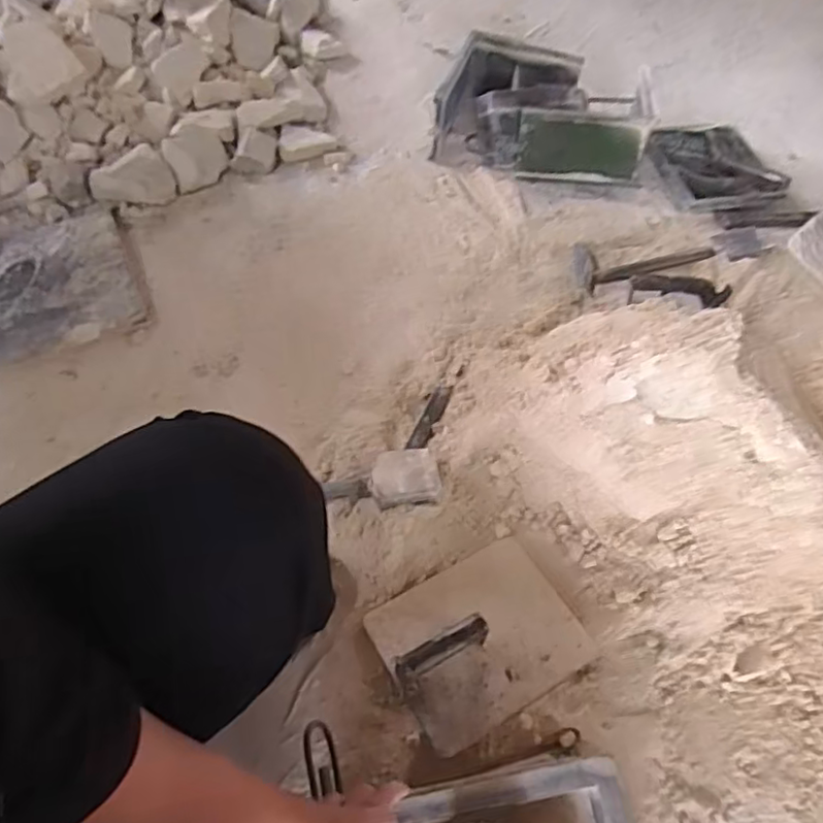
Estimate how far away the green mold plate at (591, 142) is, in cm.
107.8
